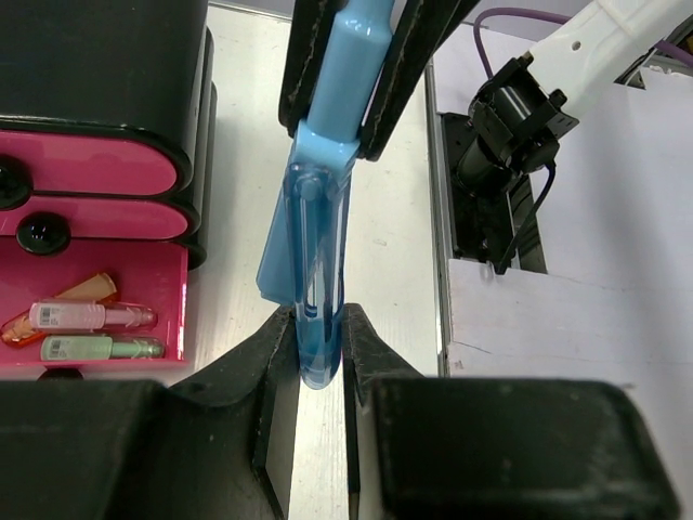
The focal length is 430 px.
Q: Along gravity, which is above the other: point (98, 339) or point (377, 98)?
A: point (377, 98)
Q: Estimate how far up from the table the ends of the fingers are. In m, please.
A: 0.229 metres
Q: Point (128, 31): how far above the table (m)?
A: 0.183 metres
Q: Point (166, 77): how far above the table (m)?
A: 0.175 metres
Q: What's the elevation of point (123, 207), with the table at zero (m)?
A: 0.111 metres
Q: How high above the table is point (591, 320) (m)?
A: 0.000 metres
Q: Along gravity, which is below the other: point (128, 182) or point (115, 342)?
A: point (115, 342)
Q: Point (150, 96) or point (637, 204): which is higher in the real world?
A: point (150, 96)
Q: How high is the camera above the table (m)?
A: 0.369 metres
